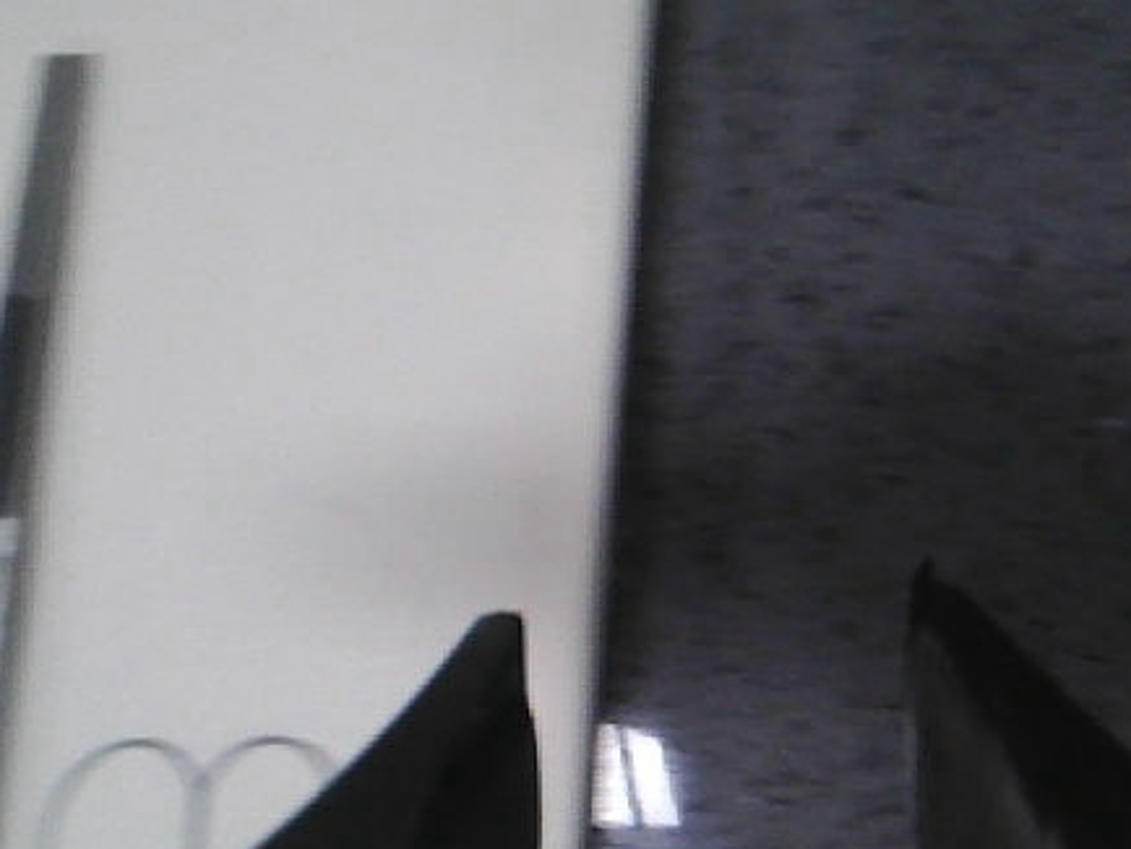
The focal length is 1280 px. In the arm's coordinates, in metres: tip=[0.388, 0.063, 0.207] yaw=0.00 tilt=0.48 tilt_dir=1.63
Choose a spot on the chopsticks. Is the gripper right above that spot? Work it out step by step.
Chopsticks: at (11, 350)
Spot straight below the gripper: (745, 607)
Error right in the picture ≈ -0.119 m
Error up in the picture ≈ 0.044 m
Picture right, in the arm's axes = (cos(yaw), sin(yaw)) = (cos(0.00), sin(0.00)) = (1.000, 0.000)
Picture up, in the arm's axes = (-sin(yaw), cos(yaw)) = (0.000, 1.000)
Move = error right · picture right + error up · picture up = -0.119 · (1.000, 0.000) + 0.044 · (0.000, 1.000) = (-0.119, 0.044) m
Goal = tip + move = (0.388, 0.063) + (-0.119, 0.044) = (0.269, 0.107) m
Length of the move = √((-0.119)² + 0.044²) = 0.127 m
Lined up (within 0.02 m)? 0.127 ≥ 0.02, so no
